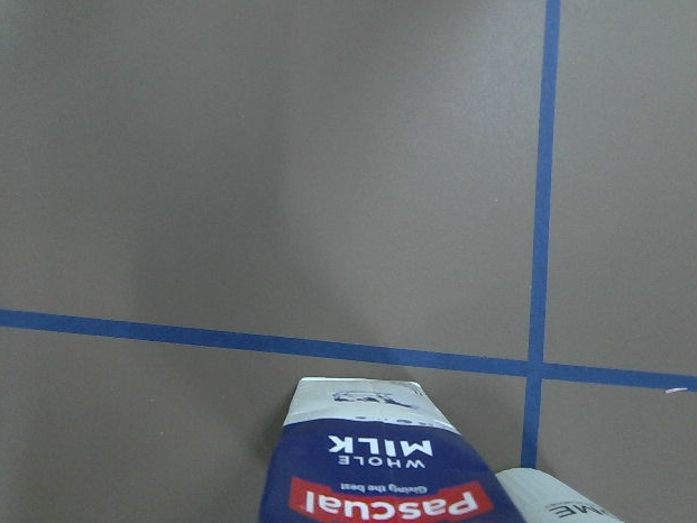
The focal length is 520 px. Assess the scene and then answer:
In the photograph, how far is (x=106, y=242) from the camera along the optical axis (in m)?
0.314

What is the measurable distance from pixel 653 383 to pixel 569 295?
7.9 centimetres

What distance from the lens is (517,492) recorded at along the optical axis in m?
0.286

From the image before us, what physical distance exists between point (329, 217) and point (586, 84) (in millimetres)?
194

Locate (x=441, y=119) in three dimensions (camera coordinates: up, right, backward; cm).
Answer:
(9.2, 6.0, -33.8)

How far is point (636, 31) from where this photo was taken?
1.163ft

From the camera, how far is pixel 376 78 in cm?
33.7

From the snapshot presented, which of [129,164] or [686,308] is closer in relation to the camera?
[129,164]

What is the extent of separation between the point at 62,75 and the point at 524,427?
1.181 feet

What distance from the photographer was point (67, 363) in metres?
0.307

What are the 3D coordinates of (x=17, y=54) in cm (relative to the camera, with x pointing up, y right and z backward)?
(12.8, -20.4, -31.9)

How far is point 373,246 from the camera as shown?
1.075 ft

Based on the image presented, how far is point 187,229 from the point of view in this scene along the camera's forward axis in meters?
0.319

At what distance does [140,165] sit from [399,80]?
6.73 inches

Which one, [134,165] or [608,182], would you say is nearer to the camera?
[134,165]

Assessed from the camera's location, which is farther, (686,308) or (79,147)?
(686,308)

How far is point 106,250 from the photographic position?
0.314 meters

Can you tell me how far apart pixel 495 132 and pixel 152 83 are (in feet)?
0.721

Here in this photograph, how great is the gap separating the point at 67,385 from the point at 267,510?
20.1 centimetres

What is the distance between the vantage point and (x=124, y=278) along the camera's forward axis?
313 mm

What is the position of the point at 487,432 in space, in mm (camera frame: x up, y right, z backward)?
(-106, 86, -324)
